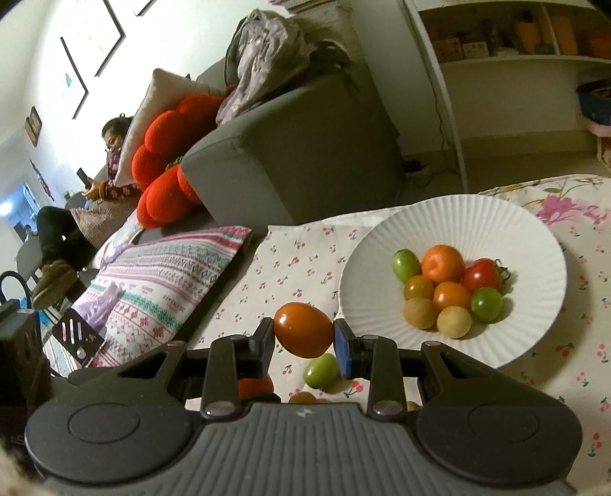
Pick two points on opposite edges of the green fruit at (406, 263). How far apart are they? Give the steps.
Actual size ~ 2.6 cm
Endpoints: (393, 271), (417, 257)
Size in the image = sqrt((417 - 393)**2 + (271 - 257)**2) = 28 px
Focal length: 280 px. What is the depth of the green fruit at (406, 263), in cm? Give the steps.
Depth = focal length * actual size / size in the image = 280 * 2.6 / 28 = 26.0 cm
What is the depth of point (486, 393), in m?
0.054
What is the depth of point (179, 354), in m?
0.080
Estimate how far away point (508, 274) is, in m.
0.201
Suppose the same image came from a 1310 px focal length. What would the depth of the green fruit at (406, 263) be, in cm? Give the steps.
Depth = focal length * actual size / size in the image = 1310 * 2.6 / 28 = 121.6 cm
